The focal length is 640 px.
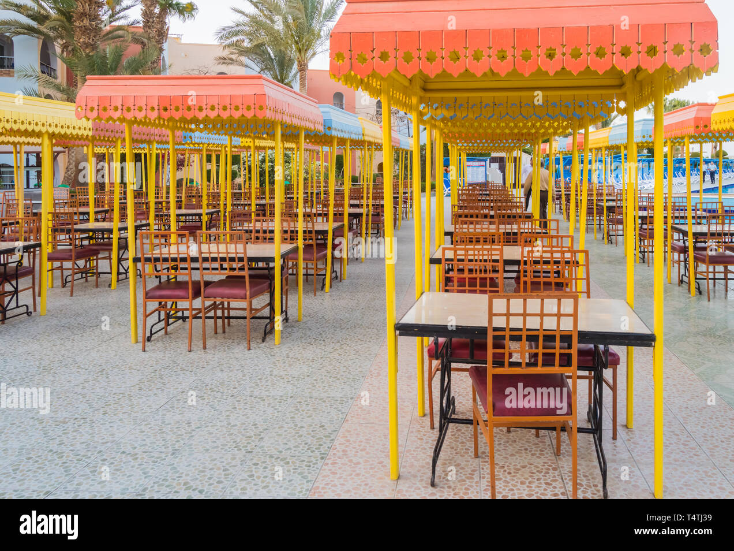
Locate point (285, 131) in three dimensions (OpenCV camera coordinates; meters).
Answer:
(-1.03, -1.83, 8.09)

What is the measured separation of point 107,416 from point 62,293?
17.2 ft

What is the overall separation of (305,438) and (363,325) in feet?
9.95

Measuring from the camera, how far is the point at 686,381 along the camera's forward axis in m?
4.95

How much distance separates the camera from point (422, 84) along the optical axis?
4.79 metres

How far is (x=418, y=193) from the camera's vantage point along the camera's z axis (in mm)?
4356

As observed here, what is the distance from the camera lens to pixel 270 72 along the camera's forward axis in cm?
2409

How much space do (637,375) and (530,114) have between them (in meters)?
3.51

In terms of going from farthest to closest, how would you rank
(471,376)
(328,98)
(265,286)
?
(328,98) > (265,286) > (471,376)

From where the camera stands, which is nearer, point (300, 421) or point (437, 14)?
point (437, 14)

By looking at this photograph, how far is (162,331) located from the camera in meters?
6.79

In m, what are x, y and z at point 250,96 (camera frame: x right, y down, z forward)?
(-1.07, -1.63, 5.81)

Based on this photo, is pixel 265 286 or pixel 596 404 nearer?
pixel 596 404

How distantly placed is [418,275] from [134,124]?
406 cm

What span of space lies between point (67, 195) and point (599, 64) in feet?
54.8

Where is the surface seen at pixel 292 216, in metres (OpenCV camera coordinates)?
(-1.18, -0.94, 10.14)

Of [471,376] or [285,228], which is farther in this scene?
[285,228]

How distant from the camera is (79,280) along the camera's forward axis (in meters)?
9.90

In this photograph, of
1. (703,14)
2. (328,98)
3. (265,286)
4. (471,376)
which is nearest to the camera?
(703,14)

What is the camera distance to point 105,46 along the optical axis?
1003 inches

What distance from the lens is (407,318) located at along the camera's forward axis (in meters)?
3.55

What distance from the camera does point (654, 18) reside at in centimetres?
285

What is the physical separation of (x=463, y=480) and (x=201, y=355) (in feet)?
10.6
